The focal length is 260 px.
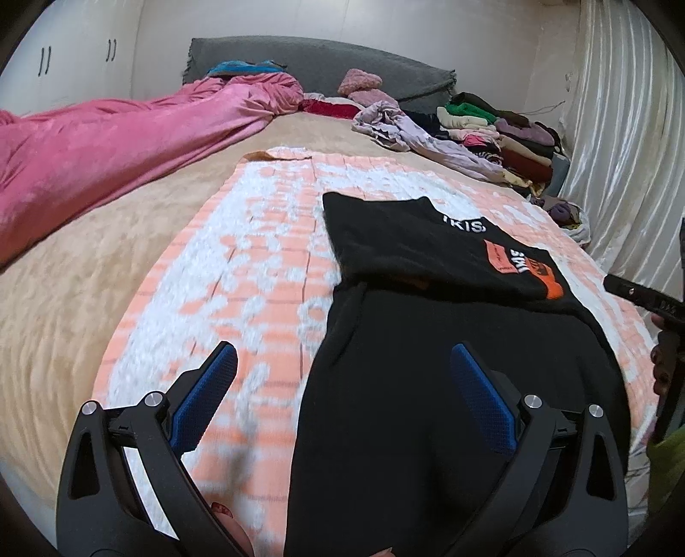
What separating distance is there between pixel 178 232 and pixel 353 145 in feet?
2.268

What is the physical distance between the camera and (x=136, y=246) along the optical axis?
234mm

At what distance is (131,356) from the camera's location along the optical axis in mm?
138

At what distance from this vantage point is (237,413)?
5.37 inches

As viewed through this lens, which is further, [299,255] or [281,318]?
[299,255]

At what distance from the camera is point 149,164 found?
14.72 inches

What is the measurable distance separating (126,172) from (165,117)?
0.615 feet

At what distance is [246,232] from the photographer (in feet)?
0.929

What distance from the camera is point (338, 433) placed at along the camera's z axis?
130mm

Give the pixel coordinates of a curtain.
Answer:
[621,172]

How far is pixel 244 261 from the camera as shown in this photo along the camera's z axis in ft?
0.809

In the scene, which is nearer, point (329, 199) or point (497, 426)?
point (497, 426)

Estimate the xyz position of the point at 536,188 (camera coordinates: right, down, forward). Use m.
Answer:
(1.470, -0.639, 1.520)

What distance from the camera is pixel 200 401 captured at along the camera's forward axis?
73 millimetres

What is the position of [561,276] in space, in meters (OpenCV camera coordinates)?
(0.352, 0.005, 0.315)

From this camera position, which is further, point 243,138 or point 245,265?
point 243,138

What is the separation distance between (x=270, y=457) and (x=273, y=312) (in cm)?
11.2

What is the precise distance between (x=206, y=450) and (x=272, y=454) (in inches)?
1.61
